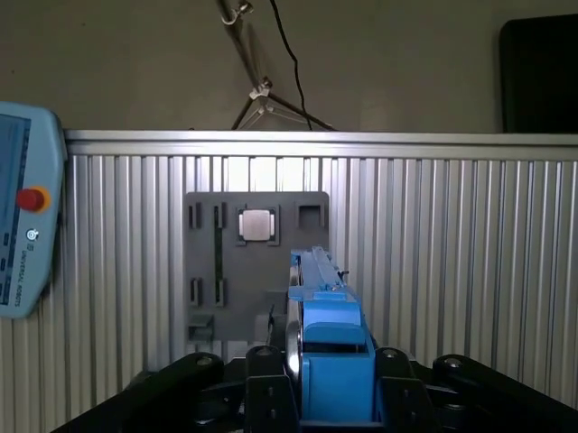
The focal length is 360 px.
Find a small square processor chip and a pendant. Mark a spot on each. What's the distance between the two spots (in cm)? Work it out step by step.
Small square processor chip: pixel (257, 225), depth ≈ 49.3 cm
Pendant: pixel (23, 225), depth ≈ 48.2 cm
Offset in the image plane ≈ 32.0 cm
Depth offset = 49.3 - 48.2 = 1.1 cm
Straight-line distance = sqrt(offset in the image plane^2 + depth offset^2) = sqrt(32.0^2 + 1.1^2) = 32.0 cm
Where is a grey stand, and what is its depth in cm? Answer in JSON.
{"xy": [257, 289], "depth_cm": 51.2}
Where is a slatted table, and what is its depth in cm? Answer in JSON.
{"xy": [452, 271], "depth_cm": 51.0}
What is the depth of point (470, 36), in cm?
128.2
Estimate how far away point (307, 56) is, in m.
1.293
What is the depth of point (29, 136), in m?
0.479
